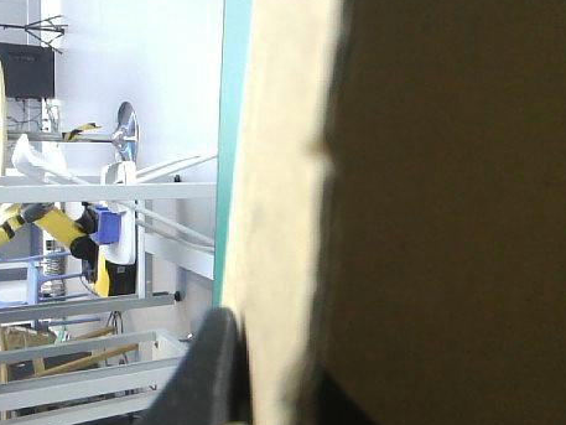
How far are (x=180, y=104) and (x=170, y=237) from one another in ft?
2.369

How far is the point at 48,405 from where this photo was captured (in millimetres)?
1939

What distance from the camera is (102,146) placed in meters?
3.852

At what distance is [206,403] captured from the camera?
0.083 m

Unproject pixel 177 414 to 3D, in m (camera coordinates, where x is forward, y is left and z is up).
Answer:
(0.080, 0.014, -0.026)

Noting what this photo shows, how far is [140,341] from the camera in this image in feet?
9.629

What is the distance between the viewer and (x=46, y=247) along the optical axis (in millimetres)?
4366

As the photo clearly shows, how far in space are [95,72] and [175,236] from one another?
1.896 metres

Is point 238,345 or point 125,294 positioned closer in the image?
point 238,345

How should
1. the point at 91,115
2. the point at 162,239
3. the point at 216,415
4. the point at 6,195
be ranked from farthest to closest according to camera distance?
1. the point at 91,115
2. the point at 162,239
3. the point at 6,195
4. the point at 216,415

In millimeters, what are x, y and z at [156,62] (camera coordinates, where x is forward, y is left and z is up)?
(3280, 688, 819)

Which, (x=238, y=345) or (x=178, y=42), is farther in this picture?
(x=178, y=42)

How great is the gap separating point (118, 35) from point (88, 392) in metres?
2.582

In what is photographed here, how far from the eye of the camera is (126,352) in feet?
10.203

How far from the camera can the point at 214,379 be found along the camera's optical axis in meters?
0.089

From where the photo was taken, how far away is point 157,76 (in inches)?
128.54

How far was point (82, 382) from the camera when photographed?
183.5 cm

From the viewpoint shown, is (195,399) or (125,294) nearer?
(195,399)

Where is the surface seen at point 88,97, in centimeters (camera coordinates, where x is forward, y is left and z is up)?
(426.7, 138.5, 82.2)

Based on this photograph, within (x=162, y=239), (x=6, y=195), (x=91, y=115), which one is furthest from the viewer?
(x=91, y=115)

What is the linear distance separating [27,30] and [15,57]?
0.287m

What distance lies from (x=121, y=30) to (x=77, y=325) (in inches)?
71.98

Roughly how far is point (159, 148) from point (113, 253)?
0.723m
